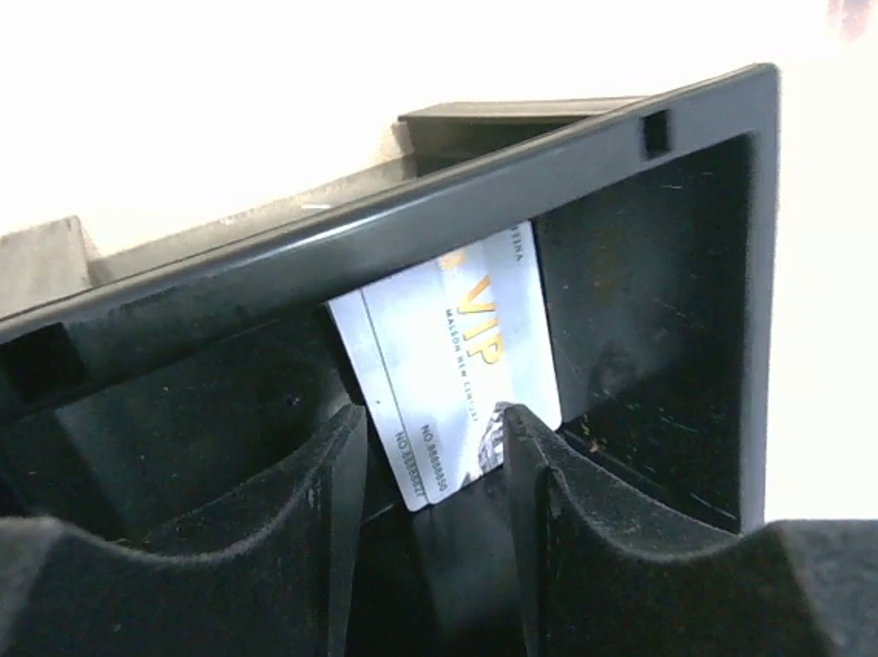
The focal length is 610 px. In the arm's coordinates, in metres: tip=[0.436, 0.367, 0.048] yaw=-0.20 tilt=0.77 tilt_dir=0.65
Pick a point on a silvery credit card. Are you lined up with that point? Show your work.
Silvery credit card: pixel (445, 336)
Where the gripper would land if it went straight down: (393, 387)
Offset right in the image ≈ 0.016 m
Offset up in the image ≈ 0.012 m
Image right, in the arm's axes = (cos(yaw), sin(yaw)) = (cos(-0.20), sin(-0.20)) = (0.980, -0.199)
Image up, in the arm's axes = (-sin(yaw), cos(yaw)) = (0.199, 0.980)
Move = offset right × image right + offset up × image up = 0.016 × (0.980, -0.199) + 0.012 × (0.199, 0.980) = (0.018, 0.009) m
Goal = tip + move = (0.436, 0.367) + (0.018, 0.009) = (0.454, 0.376) m
Length of the move = √(0.018² + 0.009²) = 0.02012 m
Lined up (within 0.02 m)? 0.02012 ≥ 0.02, so no
